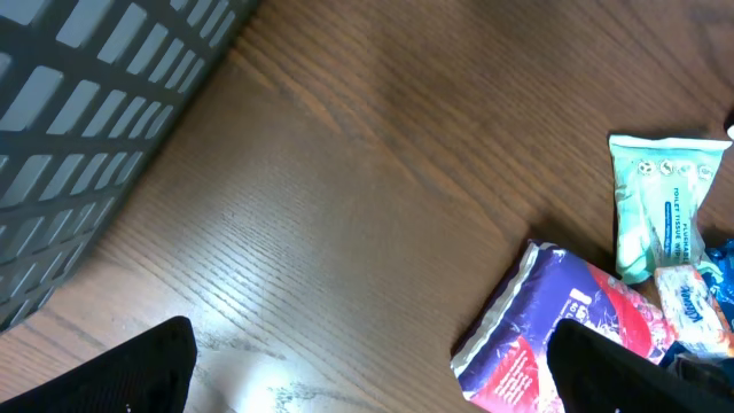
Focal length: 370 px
Should the TCP slide left or right to align with the green packet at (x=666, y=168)? Right, as far as I can tell.
What is the projected distance from the fingertips to the green packet along the approach direction? The green packet: 20.6 cm.
